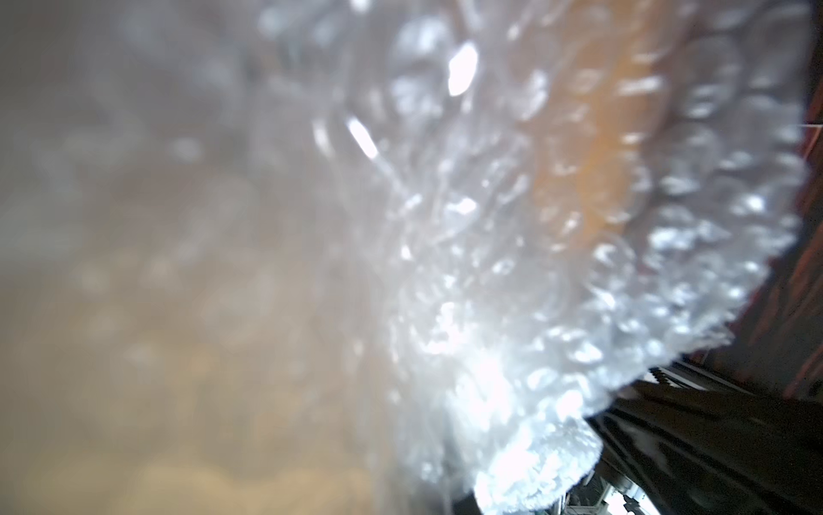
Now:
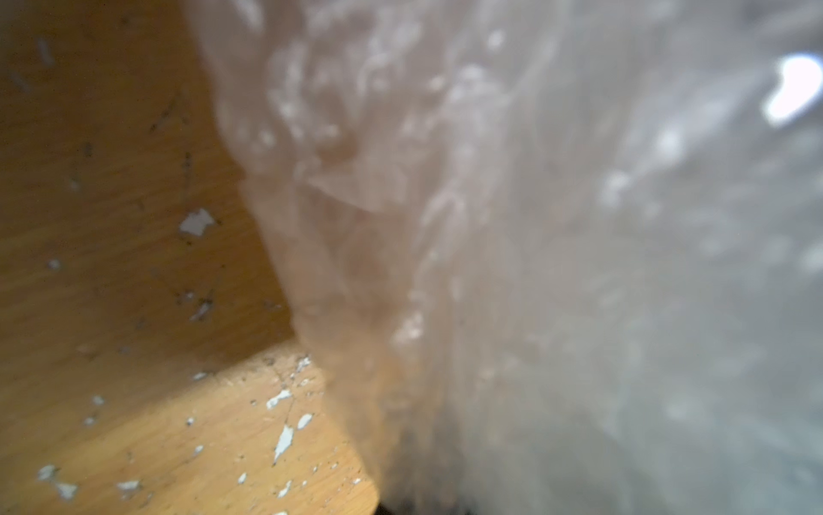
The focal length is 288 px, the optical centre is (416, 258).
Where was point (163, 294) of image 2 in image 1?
out of view
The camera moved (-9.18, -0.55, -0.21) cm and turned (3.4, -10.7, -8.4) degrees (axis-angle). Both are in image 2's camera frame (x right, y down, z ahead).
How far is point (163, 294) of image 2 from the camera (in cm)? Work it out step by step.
In image 1: out of view, so can't triangulate
Depth by eye ≈ 7.7 cm
